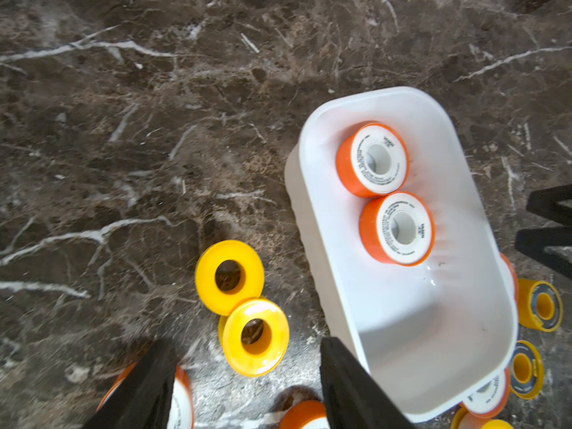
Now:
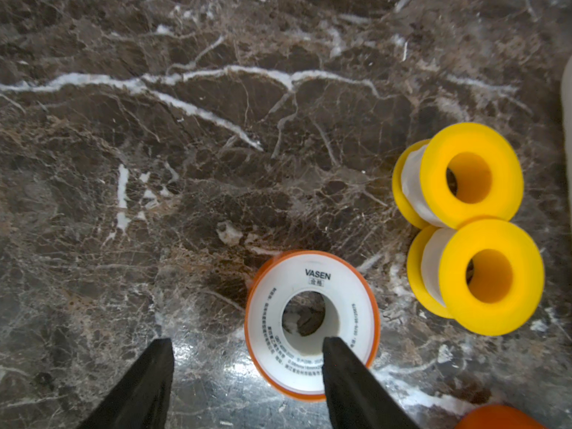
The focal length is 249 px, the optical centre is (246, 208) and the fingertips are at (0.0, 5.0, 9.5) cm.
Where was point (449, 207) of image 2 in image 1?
[221, 302]
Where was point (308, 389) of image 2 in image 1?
out of view
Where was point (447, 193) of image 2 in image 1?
[217, 292]
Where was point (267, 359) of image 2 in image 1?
out of view
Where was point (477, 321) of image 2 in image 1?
[253, 369]
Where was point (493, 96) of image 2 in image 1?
[250, 200]
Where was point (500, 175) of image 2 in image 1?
[250, 270]
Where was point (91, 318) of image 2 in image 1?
out of view
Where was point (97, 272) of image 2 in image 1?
out of view
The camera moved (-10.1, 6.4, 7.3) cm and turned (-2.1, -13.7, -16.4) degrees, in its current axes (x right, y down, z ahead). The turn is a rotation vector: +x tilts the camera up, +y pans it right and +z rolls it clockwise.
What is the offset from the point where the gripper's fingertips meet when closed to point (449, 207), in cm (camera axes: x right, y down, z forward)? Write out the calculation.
In image 1: (221, 302)
Lens distortion: small
Corrected for the turn = (221, 302) rotated by (2.1, 13.7, 16.4) degrees = (256, 289)
Parallax in x = 256 − 449 = -193 px
Pixels from centre = 256 − 246 = 10 px
Depth = (focal length × move right − pixels from centre × move ahead) / parallax = (249 × (-10.1) − 10 × 7.3) / (-193) = (-2514.9 − 73) / (-193) = -2587.9 / (-193) = 13.4 cm
Right of the camera = (x − centre x) × depth / focal length = (449 − 246) × 13.4 / 249 = 10.9 cm
Down from the camera = (y − centre y) × depth / focal length = (207 − 208) × 13.4 / 249 = -0.1 cm
From the fingertips = (right, down, depth) − fingertips = (10.9, -0.1, 13.4) − (0.0, 5.0, 9.5) = (10.9, -5.1, 3.9) cm
Between the fingers? no
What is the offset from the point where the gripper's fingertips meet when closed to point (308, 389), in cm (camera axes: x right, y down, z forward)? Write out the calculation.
In image 1: out of view, so can't triangulate
Depth ≈ 13.1 cm
Right of the camera ≈ 3.3 cm
Down from the camera ≈ 8.9 cm
From the fingertips = (right, down, depth) − fingertips = (3.3, 8.9, 13.1) − (0.0, 5.0, 9.5) = (3.3, 3.9, 3.6) cm
Between the fingers? no
